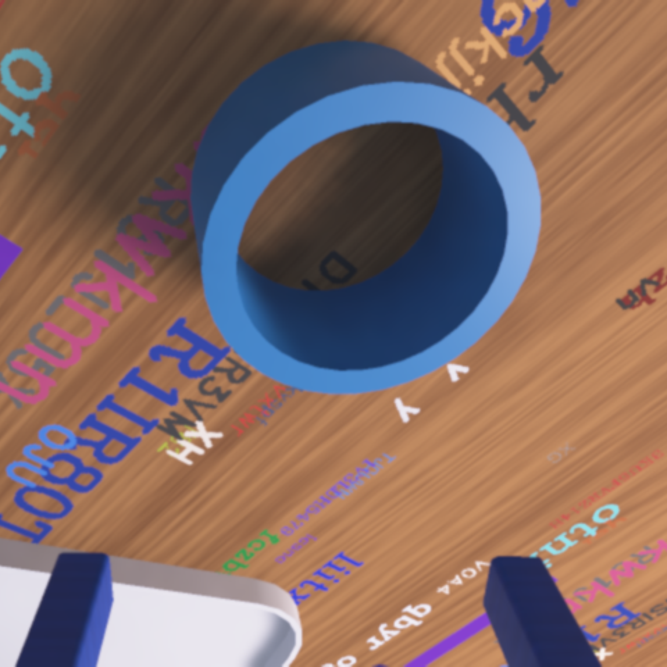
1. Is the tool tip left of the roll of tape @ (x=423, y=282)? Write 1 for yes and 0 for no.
1
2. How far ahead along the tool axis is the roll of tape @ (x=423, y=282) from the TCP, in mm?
102mm.
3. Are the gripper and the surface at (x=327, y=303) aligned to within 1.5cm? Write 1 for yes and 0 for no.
0
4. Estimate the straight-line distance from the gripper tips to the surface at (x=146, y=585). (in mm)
185mm.
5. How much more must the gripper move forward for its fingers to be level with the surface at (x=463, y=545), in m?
0.163m.
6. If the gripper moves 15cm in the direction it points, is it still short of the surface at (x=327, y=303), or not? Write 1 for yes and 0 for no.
0
